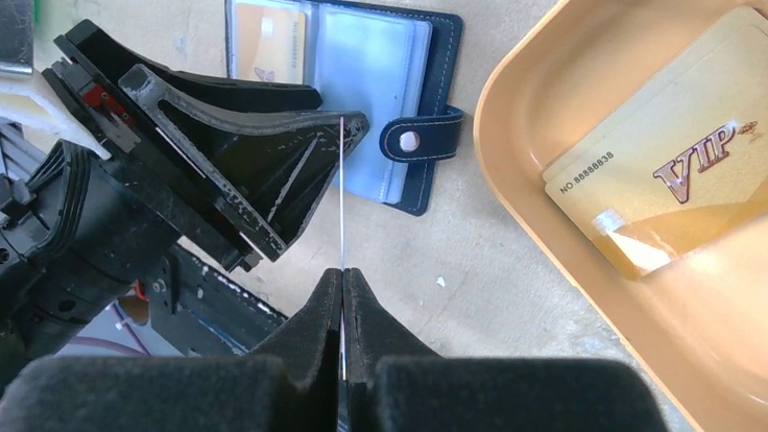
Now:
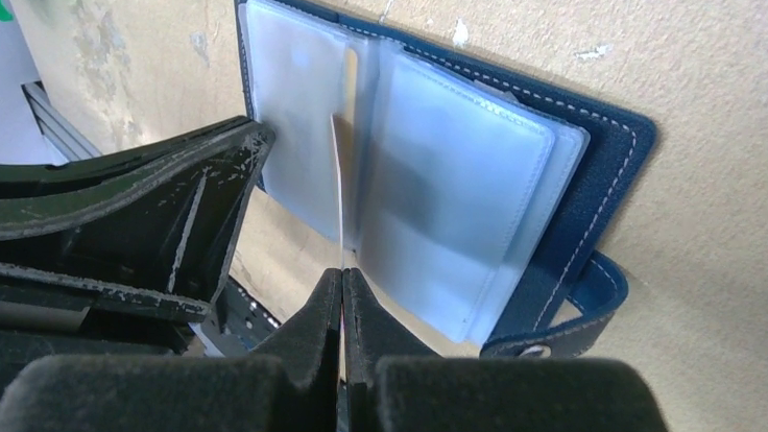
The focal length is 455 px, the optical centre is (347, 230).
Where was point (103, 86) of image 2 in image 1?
hidden
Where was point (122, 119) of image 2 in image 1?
hidden
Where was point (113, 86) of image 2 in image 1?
hidden
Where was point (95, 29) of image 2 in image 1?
hidden
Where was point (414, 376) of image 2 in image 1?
on the gripper
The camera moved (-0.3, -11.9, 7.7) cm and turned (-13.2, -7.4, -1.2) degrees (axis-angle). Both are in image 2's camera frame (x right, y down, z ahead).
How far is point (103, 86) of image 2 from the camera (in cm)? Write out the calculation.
Same point in image 1: hidden, so can't triangulate
Depth by eye ≈ 35.6 cm
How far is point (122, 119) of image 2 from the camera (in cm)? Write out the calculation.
Same point in image 1: hidden, so can't triangulate
Depth by eye ≈ 36.1 cm
